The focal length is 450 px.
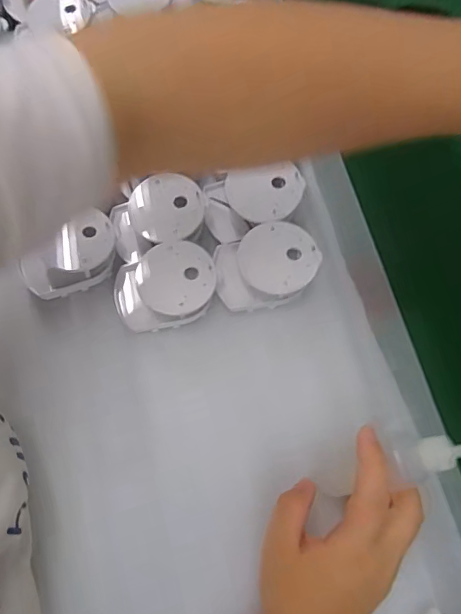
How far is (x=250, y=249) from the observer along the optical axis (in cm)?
38.0

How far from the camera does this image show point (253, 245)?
0.382 m

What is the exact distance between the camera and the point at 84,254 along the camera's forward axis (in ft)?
1.174

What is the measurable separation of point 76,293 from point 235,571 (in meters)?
0.254

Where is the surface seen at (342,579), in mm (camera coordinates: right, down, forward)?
(67, 162, 252)

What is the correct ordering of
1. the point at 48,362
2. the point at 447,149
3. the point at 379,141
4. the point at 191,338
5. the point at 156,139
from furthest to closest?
the point at 447,149 > the point at 191,338 > the point at 48,362 > the point at 379,141 > the point at 156,139

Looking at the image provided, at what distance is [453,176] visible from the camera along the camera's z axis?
499 mm

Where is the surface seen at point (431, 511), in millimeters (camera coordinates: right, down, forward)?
(147, 151, 326)

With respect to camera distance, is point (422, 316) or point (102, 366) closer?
point (102, 366)

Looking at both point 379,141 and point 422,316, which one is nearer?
point 379,141

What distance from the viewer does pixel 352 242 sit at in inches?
17.08

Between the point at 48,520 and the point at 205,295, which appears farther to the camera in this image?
the point at 205,295

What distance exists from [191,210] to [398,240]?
0.262m

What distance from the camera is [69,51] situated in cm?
21.1

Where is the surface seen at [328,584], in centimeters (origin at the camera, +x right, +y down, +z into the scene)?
(5.9, 16.6, 25.3)

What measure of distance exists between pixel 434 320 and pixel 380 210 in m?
0.136

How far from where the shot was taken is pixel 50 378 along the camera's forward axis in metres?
0.340

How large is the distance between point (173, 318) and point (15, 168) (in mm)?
183

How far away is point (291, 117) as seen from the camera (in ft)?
0.837

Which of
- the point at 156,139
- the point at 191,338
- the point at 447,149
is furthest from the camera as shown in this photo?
the point at 447,149

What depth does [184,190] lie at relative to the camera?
0.396 meters

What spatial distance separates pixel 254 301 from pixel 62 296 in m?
0.162

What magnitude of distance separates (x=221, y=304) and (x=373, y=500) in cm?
19.5
